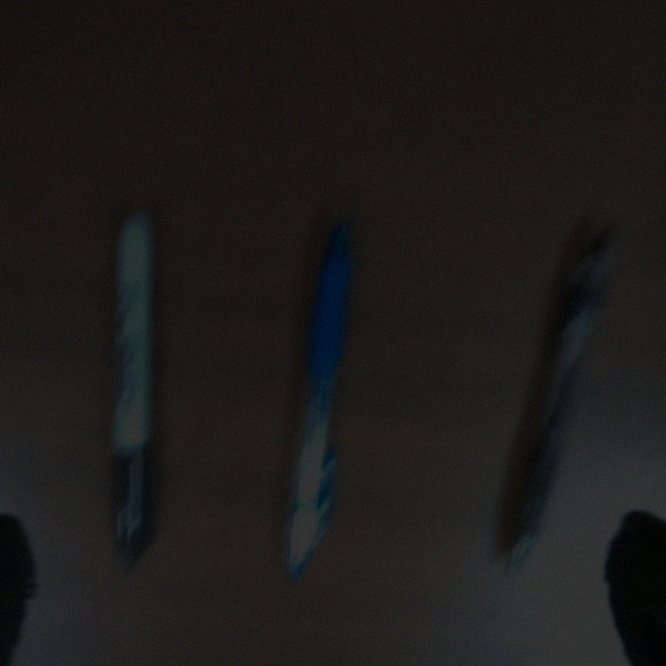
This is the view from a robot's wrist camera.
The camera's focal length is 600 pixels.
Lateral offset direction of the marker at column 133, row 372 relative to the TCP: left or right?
Left

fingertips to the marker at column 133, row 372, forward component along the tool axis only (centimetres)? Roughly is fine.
13 centimetres

